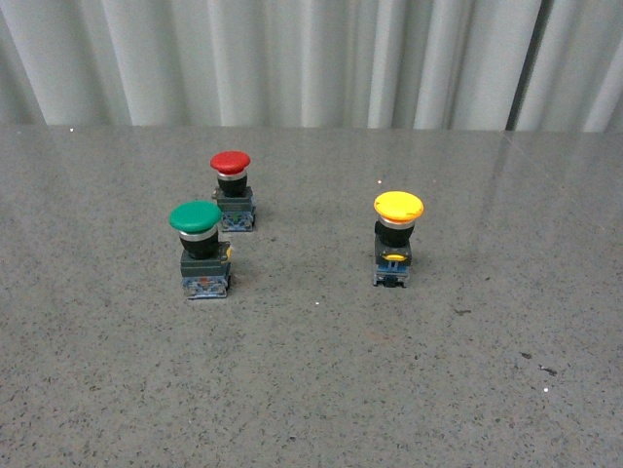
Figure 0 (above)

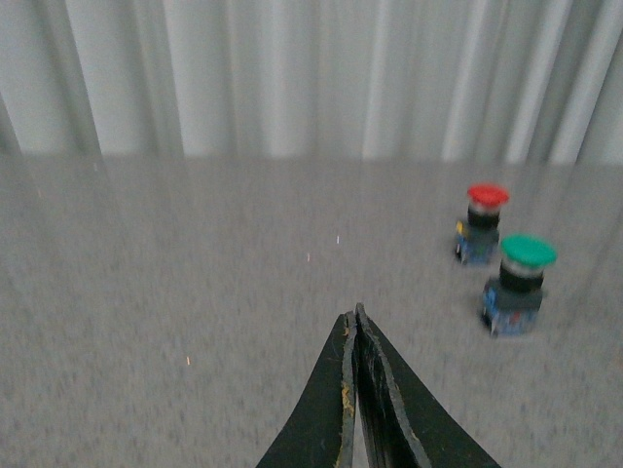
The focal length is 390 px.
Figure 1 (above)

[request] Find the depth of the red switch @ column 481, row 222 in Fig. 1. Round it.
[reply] 37 centimetres.
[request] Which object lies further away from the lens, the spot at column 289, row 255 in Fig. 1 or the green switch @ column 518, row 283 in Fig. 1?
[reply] The spot at column 289, row 255 in Fig. 1.
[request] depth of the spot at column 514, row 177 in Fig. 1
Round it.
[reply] 63 centimetres.
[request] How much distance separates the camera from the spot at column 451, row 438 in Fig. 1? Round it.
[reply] 6 centimetres.
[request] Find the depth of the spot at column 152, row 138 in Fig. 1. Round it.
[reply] 71 centimetres.
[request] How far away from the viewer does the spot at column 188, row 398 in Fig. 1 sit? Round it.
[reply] 25 centimetres.
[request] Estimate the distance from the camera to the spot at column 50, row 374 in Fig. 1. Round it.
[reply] 27 centimetres.
